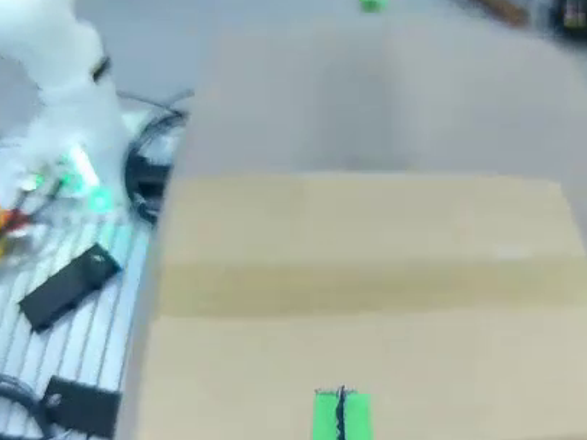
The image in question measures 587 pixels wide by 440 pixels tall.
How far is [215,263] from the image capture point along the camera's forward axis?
1.353 ft

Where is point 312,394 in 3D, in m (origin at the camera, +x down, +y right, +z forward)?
(0.113, 0.012, 0.330)

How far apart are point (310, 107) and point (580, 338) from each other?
466 mm

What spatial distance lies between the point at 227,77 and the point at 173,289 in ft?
1.50

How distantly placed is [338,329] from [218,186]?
0.591ft

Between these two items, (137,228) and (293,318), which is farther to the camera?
(137,228)

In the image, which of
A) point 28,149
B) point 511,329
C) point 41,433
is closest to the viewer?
point 511,329

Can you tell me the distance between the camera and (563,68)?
697 mm

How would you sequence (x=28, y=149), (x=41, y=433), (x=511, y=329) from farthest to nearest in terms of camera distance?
(x=28, y=149)
(x=41, y=433)
(x=511, y=329)

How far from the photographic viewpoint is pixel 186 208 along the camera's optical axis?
0.45 metres

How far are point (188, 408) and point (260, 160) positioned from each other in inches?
14.24

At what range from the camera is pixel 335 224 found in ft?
1.40

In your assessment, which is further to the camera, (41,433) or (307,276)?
(41,433)

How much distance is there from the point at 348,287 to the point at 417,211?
0.09 metres

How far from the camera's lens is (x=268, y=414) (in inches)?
12.75

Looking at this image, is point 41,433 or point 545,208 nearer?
point 545,208

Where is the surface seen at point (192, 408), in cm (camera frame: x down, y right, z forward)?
(12.6, -6.9, 33.3)

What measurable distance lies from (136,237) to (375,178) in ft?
1.45

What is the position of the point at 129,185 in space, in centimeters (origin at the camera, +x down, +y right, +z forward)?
(-5.6, -24.7, 77.0)

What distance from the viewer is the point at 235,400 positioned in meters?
0.33

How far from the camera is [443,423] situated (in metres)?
0.31

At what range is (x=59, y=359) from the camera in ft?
2.13

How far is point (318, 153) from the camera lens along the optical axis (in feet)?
2.06
